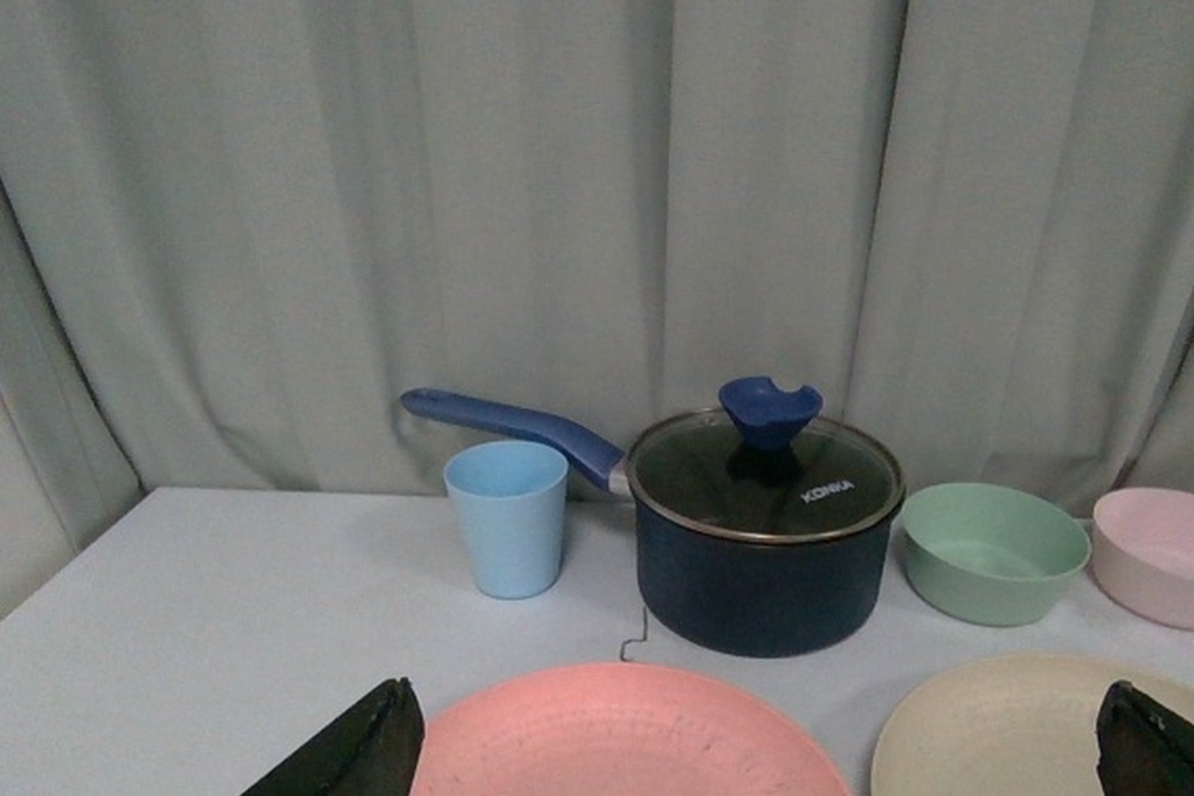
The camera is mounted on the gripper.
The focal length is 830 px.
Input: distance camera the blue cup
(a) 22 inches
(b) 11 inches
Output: (a)
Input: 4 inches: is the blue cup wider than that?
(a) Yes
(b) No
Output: (b)
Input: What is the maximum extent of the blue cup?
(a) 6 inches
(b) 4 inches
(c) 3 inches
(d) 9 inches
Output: (b)
